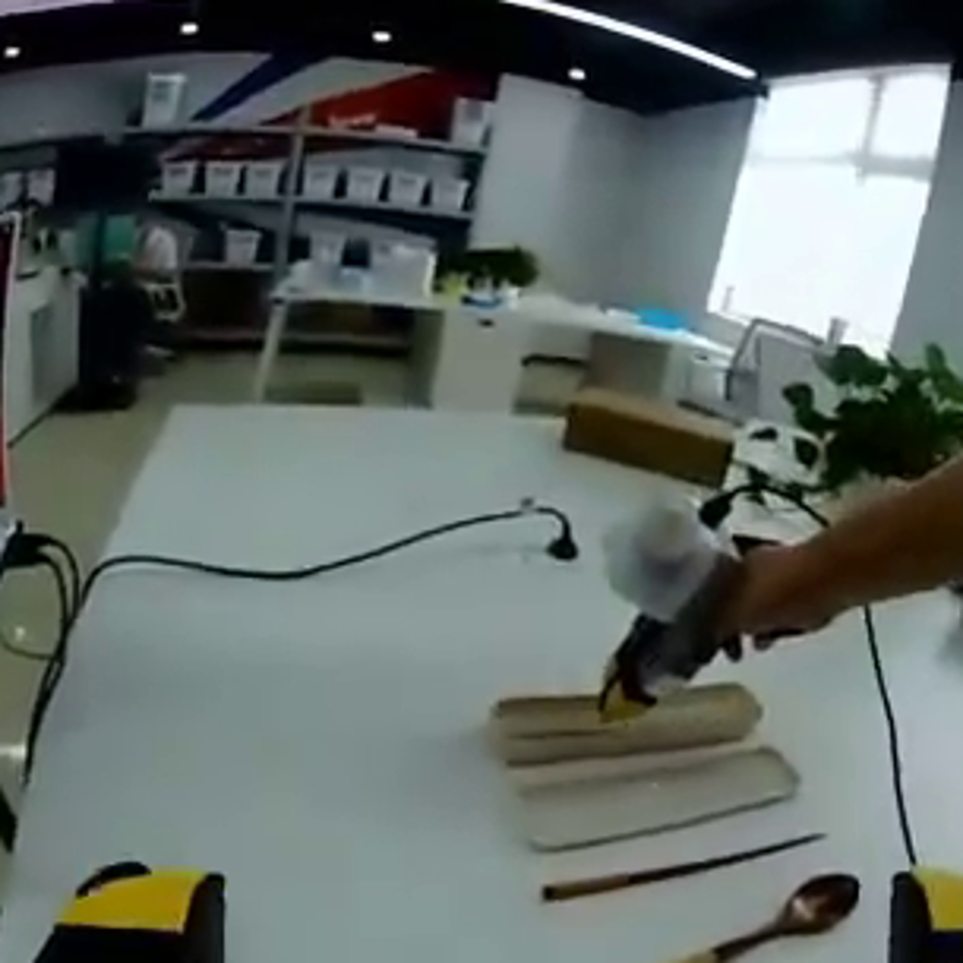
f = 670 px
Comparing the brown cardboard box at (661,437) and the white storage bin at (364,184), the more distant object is the white storage bin.
